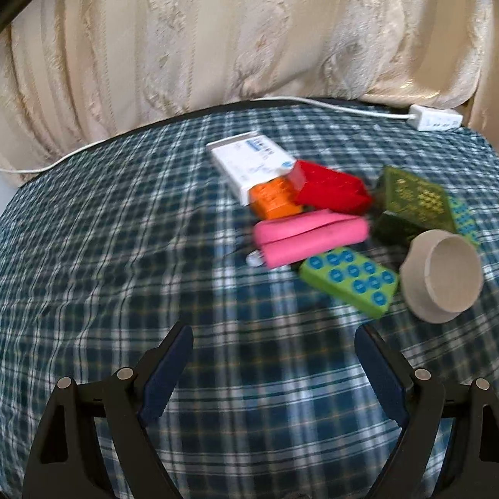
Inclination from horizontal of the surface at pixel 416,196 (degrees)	3
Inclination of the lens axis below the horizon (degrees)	52
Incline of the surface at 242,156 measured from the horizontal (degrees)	1
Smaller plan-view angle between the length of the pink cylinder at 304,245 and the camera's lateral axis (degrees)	19
